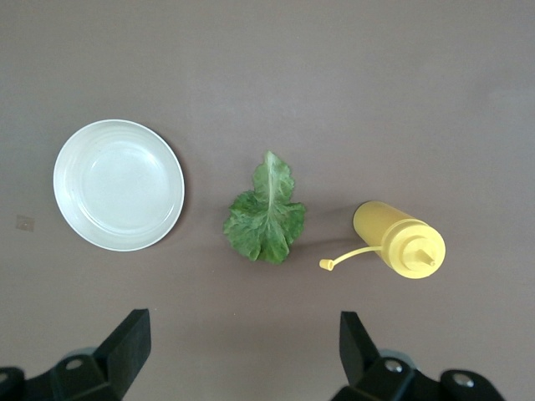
### Taking depth into account, what's the distance between the green lettuce leaf at pixel (x=266, y=211) and the yellow squeeze bottle at pixel (x=399, y=241)? In cm, please.
20.8 centimetres

### Looking at the green lettuce leaf, how wide is it? In cm, please.
11.0 centimetres

### Where along the depth axis is the yellow squeeze bottle, counting from the camera? In cm, please.
34.3 centimetres

